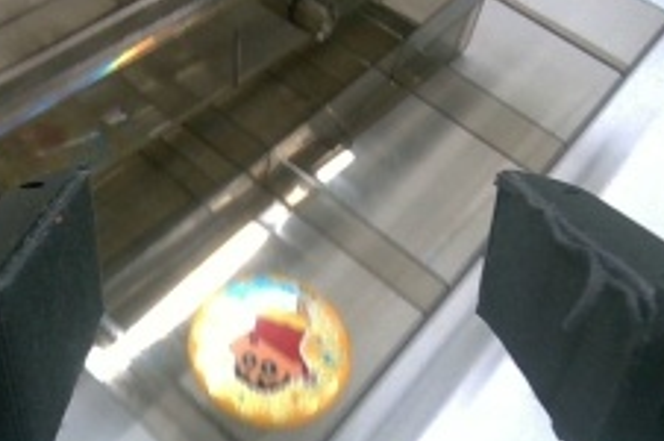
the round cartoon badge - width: 4.2 cm
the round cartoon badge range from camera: 17.0 cm
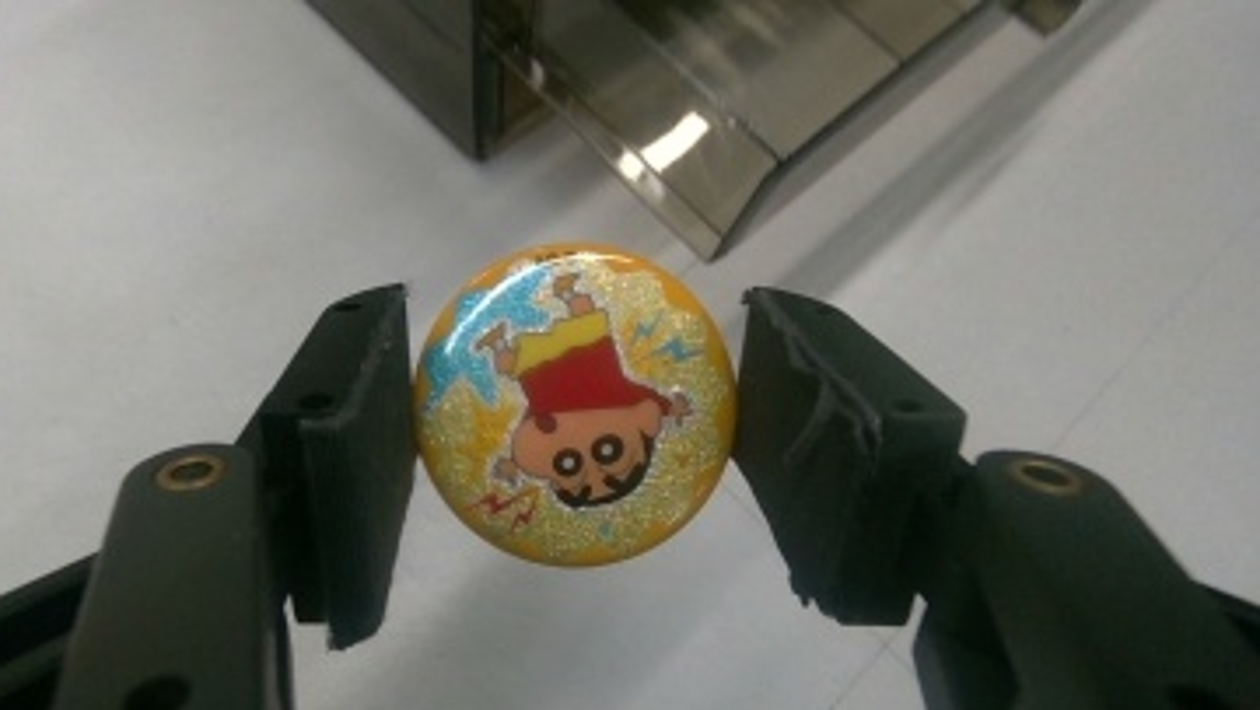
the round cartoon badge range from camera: 9.4 cm
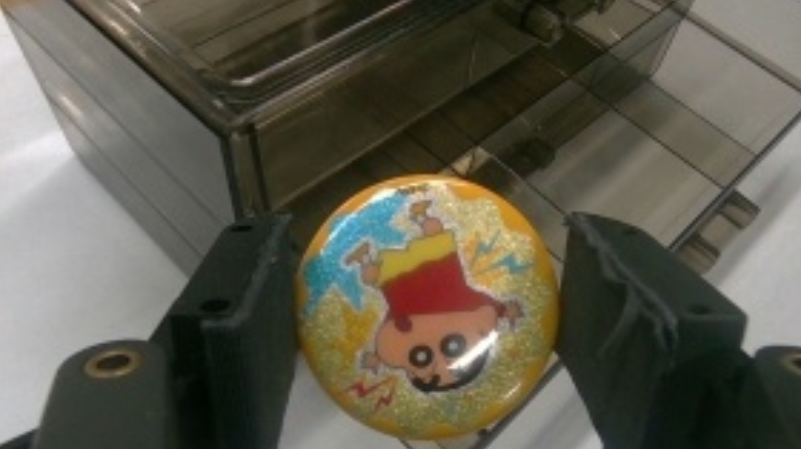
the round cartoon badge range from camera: 9.4 cm
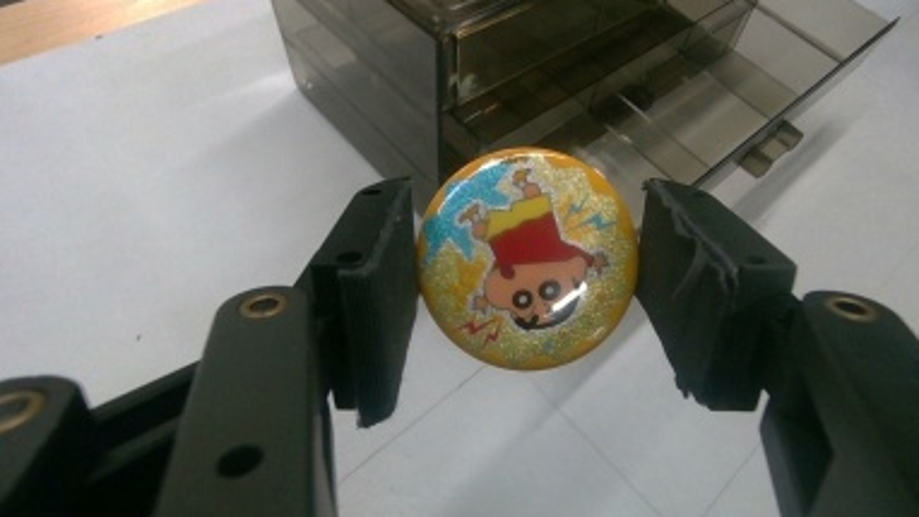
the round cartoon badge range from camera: 9.4 cm
